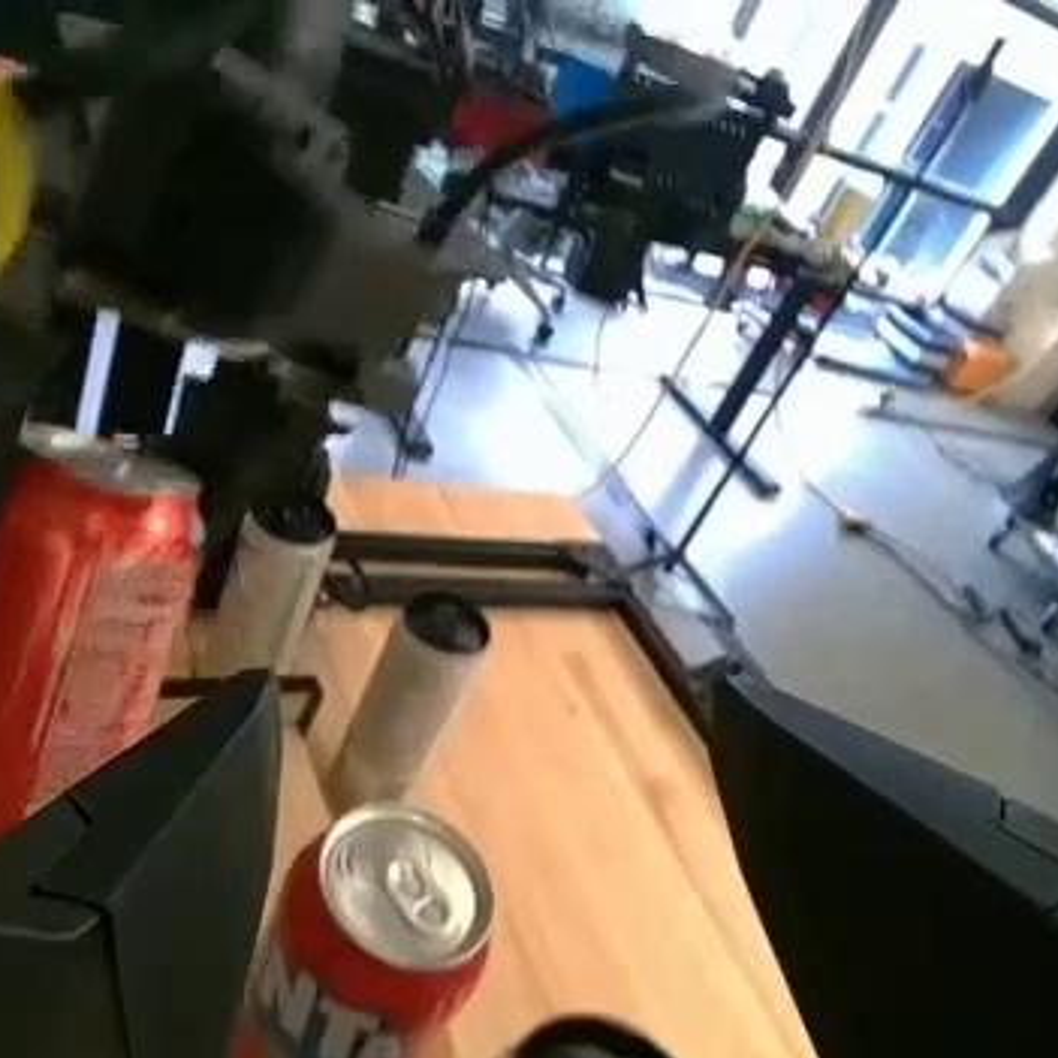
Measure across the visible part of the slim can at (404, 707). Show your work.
True size ≈ 5.2 cm
Edge pixels: (366, 688), (445, 727)
Size in the image = sqrt((445 - 366)^2 + (727 - 688)^2) = 88 px
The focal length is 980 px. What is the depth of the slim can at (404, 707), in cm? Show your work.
Depth = focal length * true size / size in the image = 980 * 5.2 / 88 = 57.9 cm
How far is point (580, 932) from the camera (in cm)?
62.7
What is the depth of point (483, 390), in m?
3.32
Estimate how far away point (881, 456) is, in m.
4.23
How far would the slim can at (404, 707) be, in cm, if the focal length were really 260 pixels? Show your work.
Depth = focal length * true size / size in the image = 260 * 5.2 / 88 = 15.4 cm
